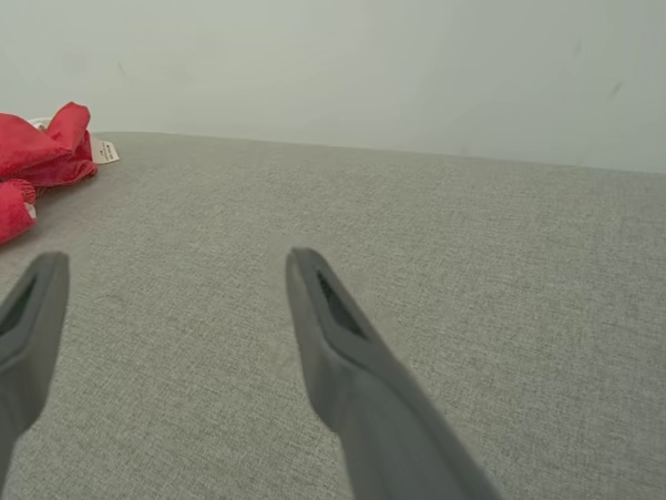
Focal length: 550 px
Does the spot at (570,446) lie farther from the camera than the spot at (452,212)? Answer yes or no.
No
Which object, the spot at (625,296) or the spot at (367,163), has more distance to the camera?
The spot at (367,163)
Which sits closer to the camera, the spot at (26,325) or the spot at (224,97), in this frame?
The spot at (26,325)
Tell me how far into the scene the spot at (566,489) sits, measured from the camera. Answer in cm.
19.5 centimeters
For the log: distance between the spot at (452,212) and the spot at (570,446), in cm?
16.8 centimeters
